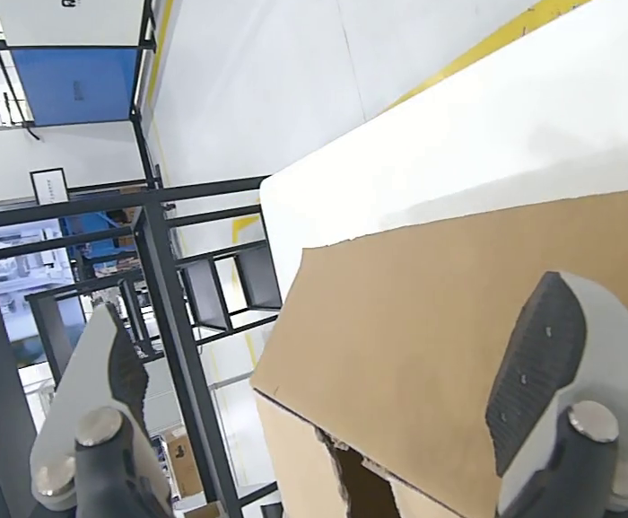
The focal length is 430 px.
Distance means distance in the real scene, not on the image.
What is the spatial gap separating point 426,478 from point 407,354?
0.06 meters

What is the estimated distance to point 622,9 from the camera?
191 mm

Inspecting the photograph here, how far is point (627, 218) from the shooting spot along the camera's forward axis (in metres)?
0.14

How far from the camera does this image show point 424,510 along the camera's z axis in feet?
0.51

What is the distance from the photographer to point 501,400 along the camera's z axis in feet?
0.30

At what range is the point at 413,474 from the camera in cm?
16.2

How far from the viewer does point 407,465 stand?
6.55 inches

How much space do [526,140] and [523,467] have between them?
234 mm

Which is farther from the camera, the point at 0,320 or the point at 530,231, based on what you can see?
the point at 0,320

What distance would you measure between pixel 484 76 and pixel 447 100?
0.04 metres

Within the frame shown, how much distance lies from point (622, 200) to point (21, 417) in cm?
99.9

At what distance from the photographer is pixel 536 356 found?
0.09m

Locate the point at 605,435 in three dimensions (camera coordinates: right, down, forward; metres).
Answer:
(0.046, 0.029, 0.064)

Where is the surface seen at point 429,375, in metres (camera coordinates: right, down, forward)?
(0.049, 0.052, 0.181)

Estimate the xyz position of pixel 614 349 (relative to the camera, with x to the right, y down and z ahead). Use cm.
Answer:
(5.5, 1.7, 7.3)

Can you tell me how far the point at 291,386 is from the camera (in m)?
0.28

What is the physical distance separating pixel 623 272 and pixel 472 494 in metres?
0.09

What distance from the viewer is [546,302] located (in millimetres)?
92
